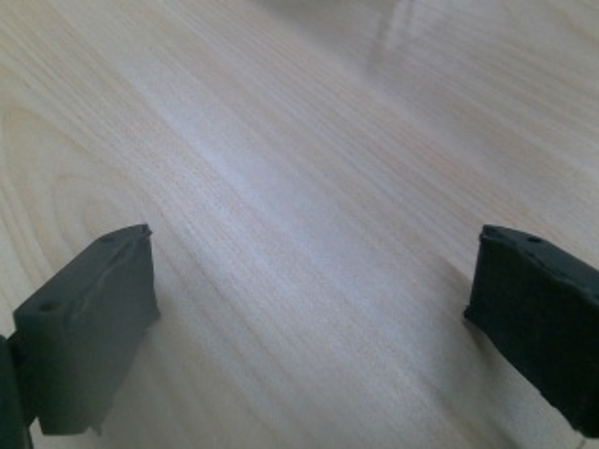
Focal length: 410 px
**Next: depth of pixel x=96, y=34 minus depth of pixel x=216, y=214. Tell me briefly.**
by 0.035 meters

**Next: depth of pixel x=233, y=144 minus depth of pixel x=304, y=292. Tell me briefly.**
by 0.022 meters

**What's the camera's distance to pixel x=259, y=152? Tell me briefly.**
The depth is 0.126 meters.

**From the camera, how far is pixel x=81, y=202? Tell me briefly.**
About 0.114 meters from the camera.

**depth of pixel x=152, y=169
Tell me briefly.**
Its depth is about 0.121 meters.

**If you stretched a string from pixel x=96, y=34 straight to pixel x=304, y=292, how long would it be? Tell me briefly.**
They're about 0.128 meters apart.

